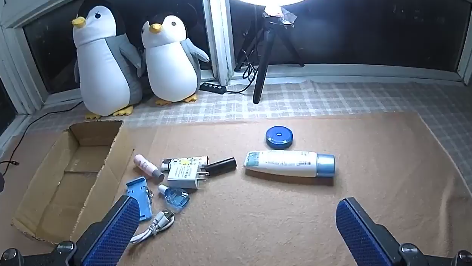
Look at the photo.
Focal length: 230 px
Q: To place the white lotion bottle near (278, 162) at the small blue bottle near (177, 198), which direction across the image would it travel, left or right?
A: left
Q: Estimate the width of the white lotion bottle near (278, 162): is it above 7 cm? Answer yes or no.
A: no
